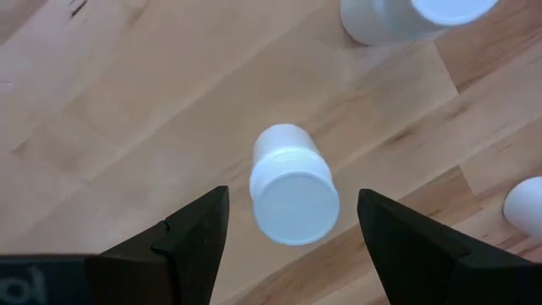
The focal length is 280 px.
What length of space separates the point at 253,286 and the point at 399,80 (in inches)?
7.08

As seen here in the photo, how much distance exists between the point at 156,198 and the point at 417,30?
17.6 cm

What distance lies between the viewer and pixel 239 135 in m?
0.174

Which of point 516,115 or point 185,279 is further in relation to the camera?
point 516,115

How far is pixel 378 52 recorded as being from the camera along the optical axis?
160mm

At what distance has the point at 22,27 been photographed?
0.150 m

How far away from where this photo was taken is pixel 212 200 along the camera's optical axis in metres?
0.090

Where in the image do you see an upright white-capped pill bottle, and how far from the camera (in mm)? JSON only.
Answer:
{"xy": [292, 191], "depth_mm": 109}

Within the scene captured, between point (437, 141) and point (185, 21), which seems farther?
point (437, 141)

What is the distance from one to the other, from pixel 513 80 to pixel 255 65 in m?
0.159

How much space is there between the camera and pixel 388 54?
161mm

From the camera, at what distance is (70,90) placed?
16.2 cm

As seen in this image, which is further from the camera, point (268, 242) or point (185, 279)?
point (268, 242)

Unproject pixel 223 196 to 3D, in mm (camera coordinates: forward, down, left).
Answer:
(96, 14, 17)

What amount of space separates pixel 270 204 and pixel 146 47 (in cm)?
11.7

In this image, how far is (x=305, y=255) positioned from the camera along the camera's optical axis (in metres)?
0.204

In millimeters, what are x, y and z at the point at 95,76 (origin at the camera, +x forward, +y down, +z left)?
(160, -46, 104)

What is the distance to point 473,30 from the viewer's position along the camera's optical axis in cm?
15.7
